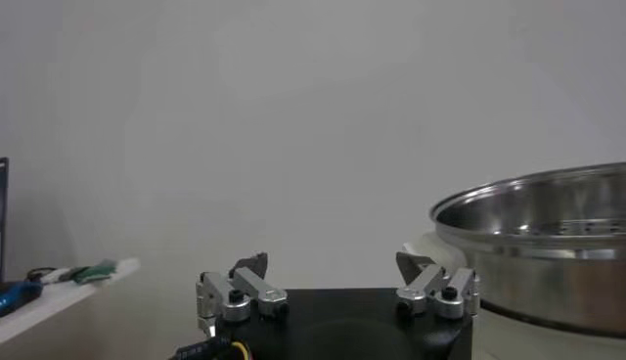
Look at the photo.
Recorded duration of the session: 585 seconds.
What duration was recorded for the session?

The recorded duration was 585 seconds.

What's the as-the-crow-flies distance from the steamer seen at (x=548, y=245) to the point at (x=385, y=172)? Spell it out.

forty-one centimetres

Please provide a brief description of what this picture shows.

A two-jawed gripper is seen in front of a plain pale wall, with a shiny round metal vessel on the right and a white surface holding small items on the left.

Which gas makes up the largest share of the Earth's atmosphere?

Nitrogen

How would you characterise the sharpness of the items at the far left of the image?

Somewhat blurred

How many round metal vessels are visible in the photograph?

There is one round metal vessel visible.

